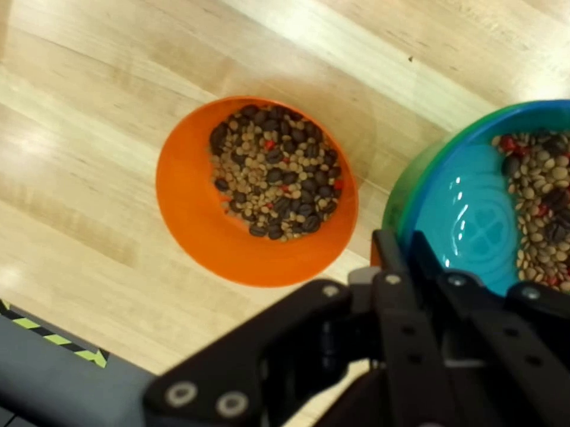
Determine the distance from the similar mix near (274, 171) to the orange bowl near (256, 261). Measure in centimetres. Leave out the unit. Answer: 6.1
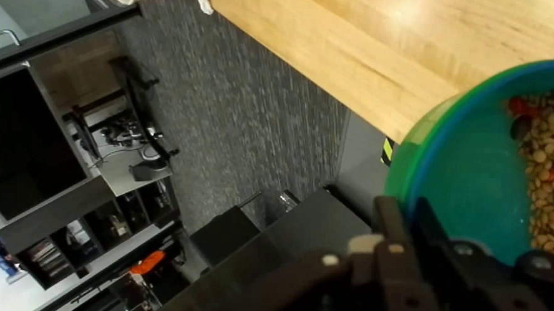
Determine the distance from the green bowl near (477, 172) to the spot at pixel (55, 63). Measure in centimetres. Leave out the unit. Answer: 370.6
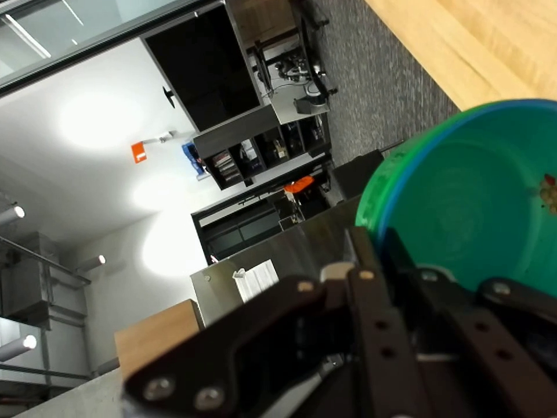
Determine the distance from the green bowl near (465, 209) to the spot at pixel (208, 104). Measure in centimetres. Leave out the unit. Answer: 407.5
